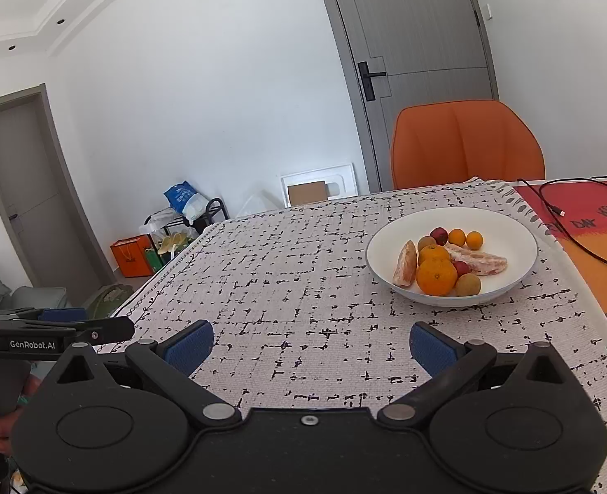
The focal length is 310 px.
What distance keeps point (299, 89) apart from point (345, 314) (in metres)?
1.660

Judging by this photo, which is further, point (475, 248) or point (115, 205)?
point (115, 205)

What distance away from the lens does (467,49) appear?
1.289 metres

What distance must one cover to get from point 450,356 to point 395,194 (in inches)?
21.57

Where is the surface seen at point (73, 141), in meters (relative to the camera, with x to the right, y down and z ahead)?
(-2.075, -0.950, 2.082)

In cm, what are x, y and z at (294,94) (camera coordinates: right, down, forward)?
(-5.8, -90.2, 166.9)

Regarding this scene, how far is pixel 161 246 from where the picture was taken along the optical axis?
7.107ft

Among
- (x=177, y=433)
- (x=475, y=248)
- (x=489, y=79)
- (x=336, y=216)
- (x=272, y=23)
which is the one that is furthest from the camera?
(x=272, y=23)

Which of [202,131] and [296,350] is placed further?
[202,131]

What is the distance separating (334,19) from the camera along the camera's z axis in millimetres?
1389

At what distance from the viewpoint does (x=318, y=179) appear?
6.111 feet

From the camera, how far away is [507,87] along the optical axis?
120.7cm

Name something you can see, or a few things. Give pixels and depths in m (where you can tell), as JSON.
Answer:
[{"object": "large orange", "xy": [436, 277], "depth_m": 0.282}, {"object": "patterned tablecloth", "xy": [301, 290], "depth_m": 0.390}, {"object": "brown kiwi", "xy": [468, 285], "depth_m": 0.270}, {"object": "white bowl", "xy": [503, 233], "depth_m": 0.331}, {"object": "orange mat", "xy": [595, 278]}, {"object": "peeled citrus segment", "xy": [406, 264], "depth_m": 0.313}]

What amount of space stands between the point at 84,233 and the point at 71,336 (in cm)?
277.3

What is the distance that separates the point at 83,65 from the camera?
175.6 cm

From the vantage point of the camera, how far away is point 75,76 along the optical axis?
71.23 inches

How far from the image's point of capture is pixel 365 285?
14.17 inches

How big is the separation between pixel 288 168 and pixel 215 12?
3.858 ft
